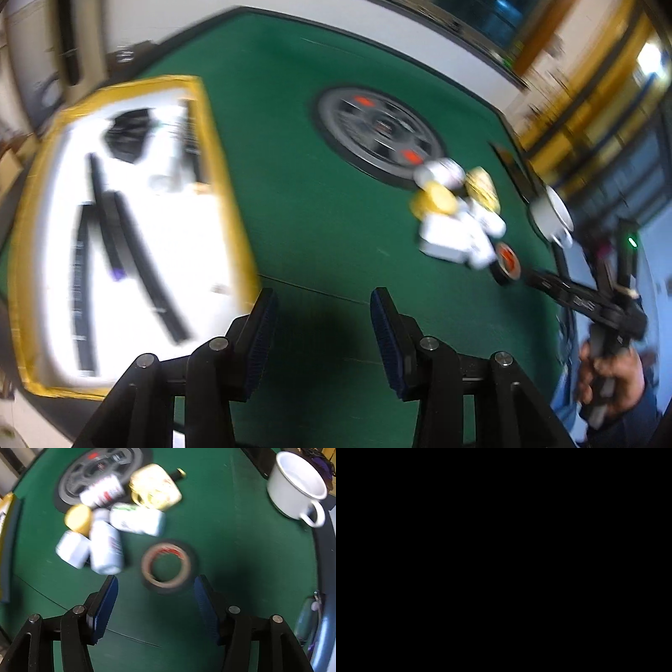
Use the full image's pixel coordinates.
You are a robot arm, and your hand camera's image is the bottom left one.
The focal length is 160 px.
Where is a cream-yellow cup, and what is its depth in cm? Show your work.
Position in the image: (156, 487)
Edge pixels: (132, 501), (172, 478)
Apparent span = sqrt((172 - 132)^2 + (501 - 478)^2) = 46 px
Actual span ≈ 5.9 cm
Distance = focal length * actual span / apparent span = 160 * 5.9 / 46 = 20.5 cm
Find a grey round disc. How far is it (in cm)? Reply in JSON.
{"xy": [101, 466], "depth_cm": 29.1}
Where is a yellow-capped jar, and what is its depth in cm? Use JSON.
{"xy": [78, 516], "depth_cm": 19.8}
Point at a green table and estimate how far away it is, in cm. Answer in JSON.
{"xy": [218, 492], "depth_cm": 21.1}
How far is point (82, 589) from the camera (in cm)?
18.3
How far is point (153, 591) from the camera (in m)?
0.17
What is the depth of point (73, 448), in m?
0.38
